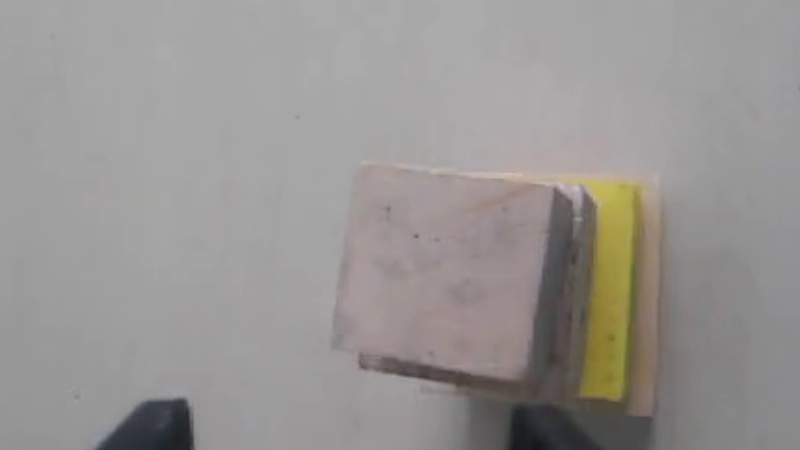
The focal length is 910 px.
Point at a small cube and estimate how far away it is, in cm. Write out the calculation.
Location: (453, 276)
Edges: (344, 259), (562, 289)
Span in the image = √((562 - 344)² + (289 - 259)²) = 220 px
Actual span ≈ 4.5 cm
Depth = focal length × actual span / span in the image = 910 × 4.5 / 220 = 18.6 cm
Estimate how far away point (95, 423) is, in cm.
46.6
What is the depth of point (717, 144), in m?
0.376
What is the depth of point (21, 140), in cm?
49.4
